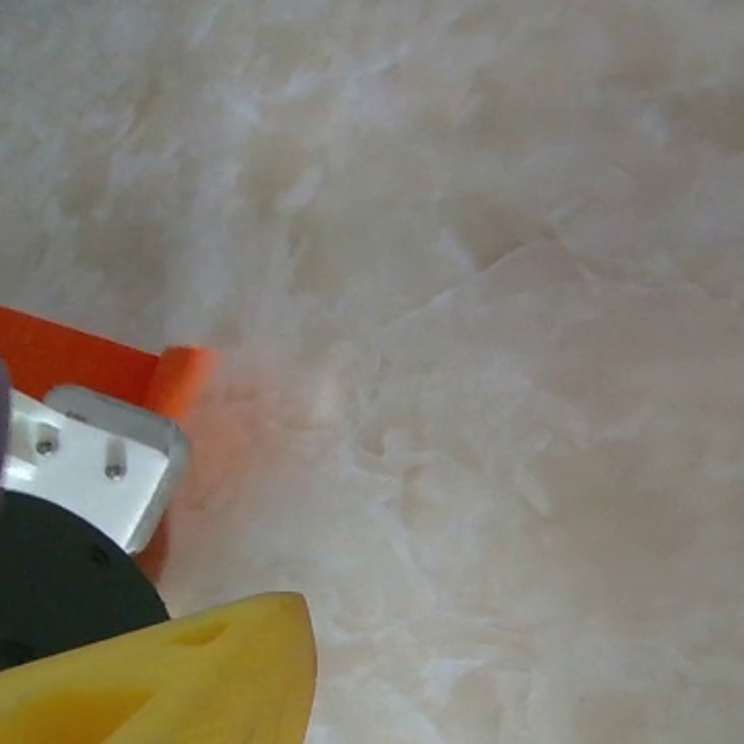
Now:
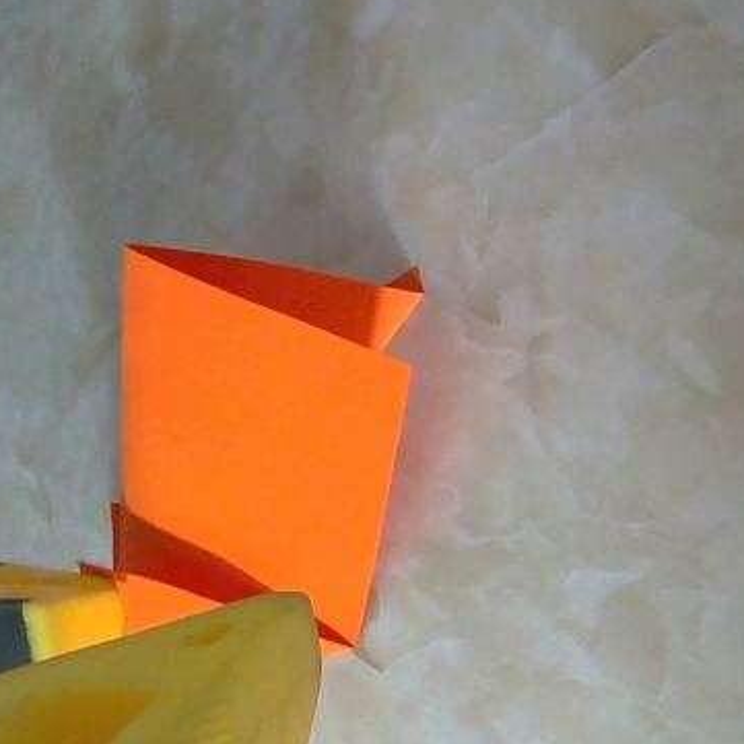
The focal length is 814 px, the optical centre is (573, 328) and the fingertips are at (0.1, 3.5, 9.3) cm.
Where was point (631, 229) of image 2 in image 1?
[491, 387]
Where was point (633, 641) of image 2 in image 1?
[475, 717]
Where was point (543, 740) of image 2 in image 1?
out of view
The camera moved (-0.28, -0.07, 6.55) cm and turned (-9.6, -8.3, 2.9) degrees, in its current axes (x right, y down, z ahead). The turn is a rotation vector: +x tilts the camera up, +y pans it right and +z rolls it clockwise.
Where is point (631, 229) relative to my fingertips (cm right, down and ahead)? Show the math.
Same point in image 1: (491, 387)
Lens distortion: small
Corrected for the turn = (491, 387) rotated by (9.6, 8.3, -2.9) degrees = (609, 251)
Parallax in x = 609 - 631 = -22 px
Pixels from centre = 609 - 573 = 36 px
Depth = (focal length × move right - pixels from centre × move ahead) / parallax = (814 × (-0.28) - 36 × 6.55) / (-22) = (-227.92 - 235.8) / (-22) = -463.72 / (-22) = 21.1 cm
Right of the camera = (x - centre x) × depth / focal length = (631 - 573) × 21.1 / 814 = 1.5 cm
Down from the camera = (y - centre y) × depth / focal length = (229 - 328) × 21.1 / 814 = -2.6 cm
Offset = (right, down, depth) - fingertips = (1.5, -2.6, 21.1) - (0.1, 3.5, 9.3) = (1.4, -6.1, 11.8) cm
If I closed now, would that point be between the fingertips? no
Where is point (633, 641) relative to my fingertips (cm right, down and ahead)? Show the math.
Same point in image 1: (475, 717)
Lens distortion: small
Corrected for the turn = (475, 717) rotated by (9.6, 8.3, -2.9) degrees = (611, 560)
Parallax in y = 560 - 641 = -81 px
Pixels from centre = 560 - 328 = 232 px
Depth = (focal length × move down - pixels from centre × move ahead) / parallax = (814 × (-0.07) - 232 × 6.55) / (-81) = (-56.98 - 1519.6) / (-81) = -1576.58 / (-81) = 19.5 cm
Right of the camera = (x - centre x) × depth / focal length = (633 - 573) × 19.5 / 814 = 1.4 cm
Down from the camera = (y - centre y) × depth / focal length = (641 - 328) × 19.5 / 814 = 7.5 cm
Offset = (right, down, depth) - fingertips = (1.4, 7.5, 19.5) - (0.1, 3.5, 9.3) = (1.3, 4.0, 10.2) cm
If I closed now, would that point be between the fingertips? no
